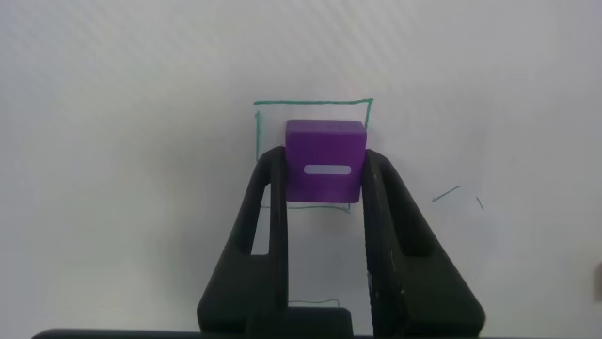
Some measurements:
1. quick q: the purple block at 325,141 under 3 inches from the cam? Answer yes or no.
No
2. What is the distance between the camera and the green-outlined square at 314,106? (Unit: inches)
4.8 inches
3. Is the camera more than 3 inches away from the point at 24,283? Answer yes or no.
Yes
4. I'd like to know the distance between the point at 274,16 and the purple block at 325,141. (Unit: inches)
1.9 inches
5. distance camera the point at 55,147
(Unit: inches)
4.8 inches
